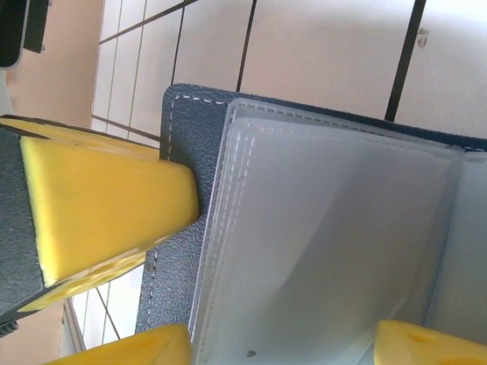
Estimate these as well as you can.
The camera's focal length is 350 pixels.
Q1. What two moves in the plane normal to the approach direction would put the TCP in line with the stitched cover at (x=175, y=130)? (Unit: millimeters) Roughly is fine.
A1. left by 28 mm, up by 51 mm

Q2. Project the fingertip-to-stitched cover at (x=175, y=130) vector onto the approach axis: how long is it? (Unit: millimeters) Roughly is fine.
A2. 23 mm

